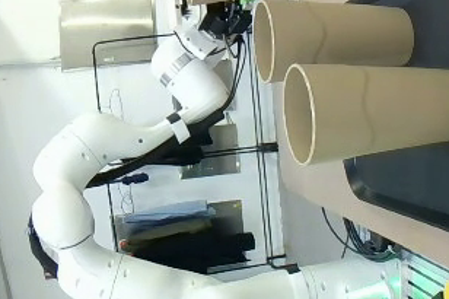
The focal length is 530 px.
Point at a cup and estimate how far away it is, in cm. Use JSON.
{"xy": [344, 111], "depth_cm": 40.2}
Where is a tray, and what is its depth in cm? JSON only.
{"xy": [442, 185], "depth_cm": 51.8}
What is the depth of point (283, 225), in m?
4.283
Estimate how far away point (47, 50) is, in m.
3.976
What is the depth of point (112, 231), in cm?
414.5
